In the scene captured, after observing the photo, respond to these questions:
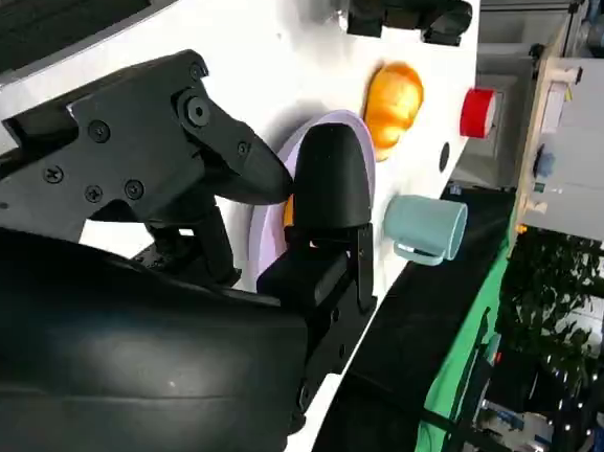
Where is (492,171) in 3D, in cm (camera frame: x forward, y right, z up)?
(214.3, 100.9, 29.2)

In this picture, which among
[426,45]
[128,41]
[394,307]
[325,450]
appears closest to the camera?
[128,41]

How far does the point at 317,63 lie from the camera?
330 millimetres

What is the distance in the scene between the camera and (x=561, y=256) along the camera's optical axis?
3.871m

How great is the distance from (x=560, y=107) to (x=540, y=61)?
0.984ft

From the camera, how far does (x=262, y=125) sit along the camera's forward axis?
29.2cm

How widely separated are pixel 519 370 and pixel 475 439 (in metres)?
2.725

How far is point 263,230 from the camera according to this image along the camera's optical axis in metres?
0.288

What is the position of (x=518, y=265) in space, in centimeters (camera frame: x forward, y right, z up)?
(394.8, 212.6, -38.6)

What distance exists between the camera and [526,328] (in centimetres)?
388.2

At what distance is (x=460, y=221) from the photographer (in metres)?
0.553

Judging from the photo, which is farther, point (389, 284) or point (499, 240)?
point (499, 240)

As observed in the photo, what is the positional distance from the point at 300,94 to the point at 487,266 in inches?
35.14

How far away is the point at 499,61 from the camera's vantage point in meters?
1.895

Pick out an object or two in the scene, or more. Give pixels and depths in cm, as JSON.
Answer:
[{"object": "table", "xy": [439, 93], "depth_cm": 63.2}, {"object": "mug", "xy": [425, 227], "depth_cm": 53.1}]

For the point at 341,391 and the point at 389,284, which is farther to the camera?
the point at 341,391

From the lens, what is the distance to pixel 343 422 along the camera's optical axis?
0.855 meters

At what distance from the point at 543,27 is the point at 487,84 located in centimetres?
50.3
